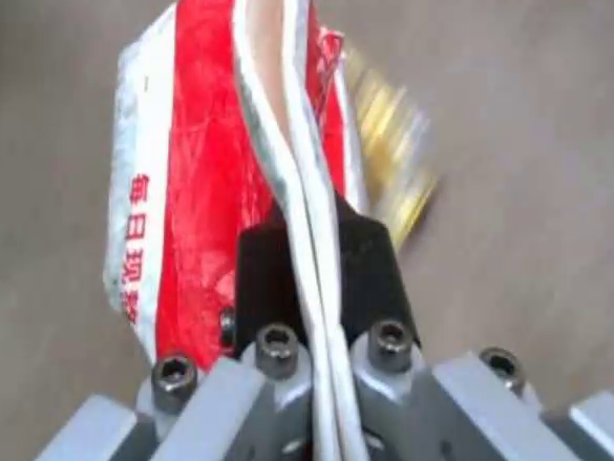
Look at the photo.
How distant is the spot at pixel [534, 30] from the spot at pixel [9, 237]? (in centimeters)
62.1

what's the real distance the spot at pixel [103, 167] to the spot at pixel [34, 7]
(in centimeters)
15.4

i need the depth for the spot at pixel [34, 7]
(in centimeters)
42.5

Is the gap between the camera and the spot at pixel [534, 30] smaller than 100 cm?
Yes

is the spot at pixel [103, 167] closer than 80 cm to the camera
Yes

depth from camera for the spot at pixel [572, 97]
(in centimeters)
61.6

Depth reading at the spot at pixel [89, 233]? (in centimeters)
34.1

